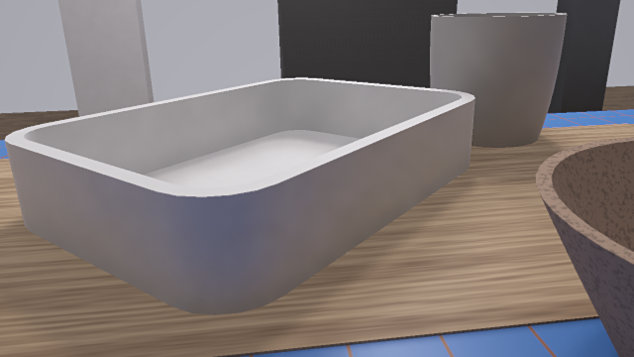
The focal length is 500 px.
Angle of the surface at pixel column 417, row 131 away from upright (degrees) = 0 deg
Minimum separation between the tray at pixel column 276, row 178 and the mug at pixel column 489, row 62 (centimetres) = 2 centimeters
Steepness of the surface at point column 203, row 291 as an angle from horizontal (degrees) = 90 deg
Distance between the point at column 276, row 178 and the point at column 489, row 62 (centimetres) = 22 centimeters
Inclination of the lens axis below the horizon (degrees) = 19 deg
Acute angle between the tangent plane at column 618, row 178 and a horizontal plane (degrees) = 62 deg
